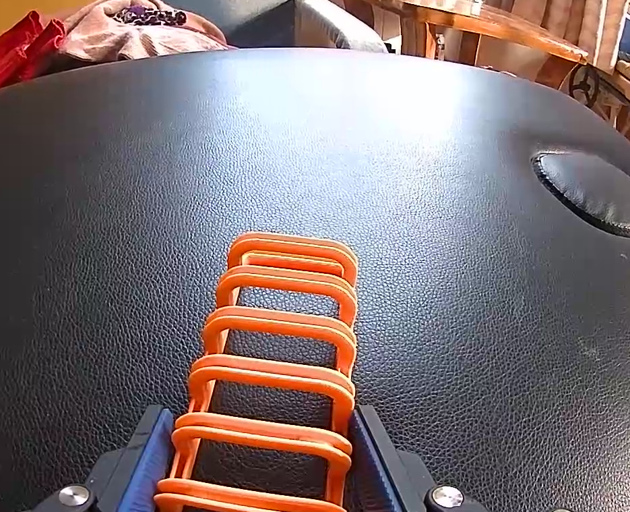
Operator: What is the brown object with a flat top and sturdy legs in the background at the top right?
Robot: A piece of wooden furniture
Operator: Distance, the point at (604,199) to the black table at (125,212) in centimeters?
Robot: 34.3 cm
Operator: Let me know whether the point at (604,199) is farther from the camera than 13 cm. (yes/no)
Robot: yes
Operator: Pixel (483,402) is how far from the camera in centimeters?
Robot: 13.8 cm
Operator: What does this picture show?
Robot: A gripper holds an orange ribbed rack-like object over a black, leather-textured padded surface, with wooden furniture and fabric in the background.
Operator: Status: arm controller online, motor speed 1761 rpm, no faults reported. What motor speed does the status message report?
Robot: 1761 rpm
